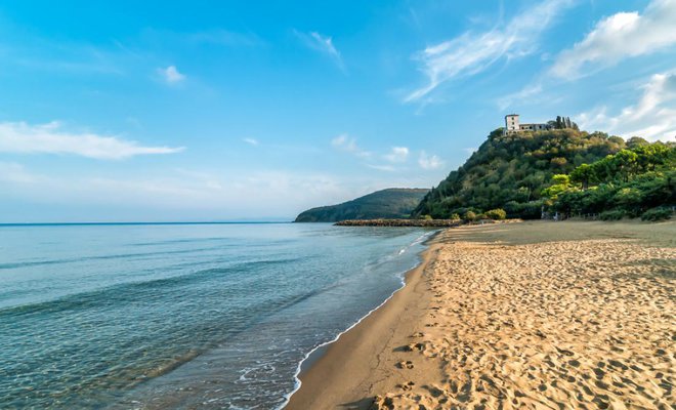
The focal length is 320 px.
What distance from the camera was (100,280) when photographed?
20.8 metres

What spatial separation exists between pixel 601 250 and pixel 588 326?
15.1 metres

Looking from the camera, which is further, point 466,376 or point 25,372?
point 25,372

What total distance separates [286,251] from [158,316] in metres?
26.0

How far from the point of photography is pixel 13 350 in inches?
363

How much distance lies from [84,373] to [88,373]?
0.10m

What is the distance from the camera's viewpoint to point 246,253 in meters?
36.9

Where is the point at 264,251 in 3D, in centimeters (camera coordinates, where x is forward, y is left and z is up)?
(3919, 893, -568)

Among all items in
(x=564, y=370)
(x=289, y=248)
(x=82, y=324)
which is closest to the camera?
(x=564, y=370)

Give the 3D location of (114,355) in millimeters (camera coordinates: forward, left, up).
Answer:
(8648, 6021, -4037)

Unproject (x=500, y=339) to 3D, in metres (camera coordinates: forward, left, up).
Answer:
(7.07, -3.57, -2.96)

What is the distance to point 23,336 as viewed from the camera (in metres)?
10.4

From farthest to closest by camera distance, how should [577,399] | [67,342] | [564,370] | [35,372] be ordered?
[67,342]
[35,372]
[564,370]
[577,399]

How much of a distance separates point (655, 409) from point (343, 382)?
4594 millimetres

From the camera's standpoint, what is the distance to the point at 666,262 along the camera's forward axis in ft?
44.0

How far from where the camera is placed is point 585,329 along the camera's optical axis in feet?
23.7

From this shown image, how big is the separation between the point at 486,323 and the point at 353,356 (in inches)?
141

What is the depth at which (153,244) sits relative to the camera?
5606 centimetres

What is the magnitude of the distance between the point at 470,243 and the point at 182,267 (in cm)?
2729

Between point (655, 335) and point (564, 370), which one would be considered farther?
point (655, 335)

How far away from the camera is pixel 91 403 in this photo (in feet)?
20.7

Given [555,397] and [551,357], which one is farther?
[551,357]

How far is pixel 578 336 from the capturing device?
6848mm
